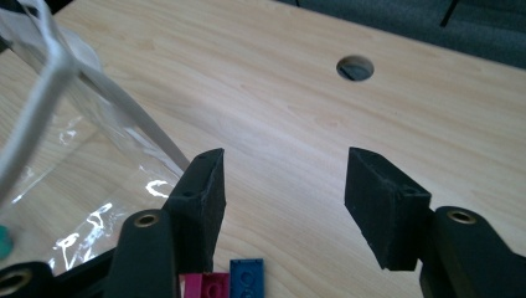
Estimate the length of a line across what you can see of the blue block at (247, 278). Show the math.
Real size ≈ 3.1 cm
Edges: (230, 278), (263, 278)
Apparent size = 263 - 230 = 33 px
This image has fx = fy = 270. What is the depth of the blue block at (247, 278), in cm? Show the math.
Distance = focal length * real size / apparent size = 270 * 3.1 / 33 = 25.4 cm
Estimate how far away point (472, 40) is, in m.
1.214
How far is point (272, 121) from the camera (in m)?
0.339
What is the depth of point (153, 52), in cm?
42.7
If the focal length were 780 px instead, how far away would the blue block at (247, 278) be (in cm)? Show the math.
Distance = focal length * real size / apparent size = 780 * 3.1 / 33 = 73.3 cm
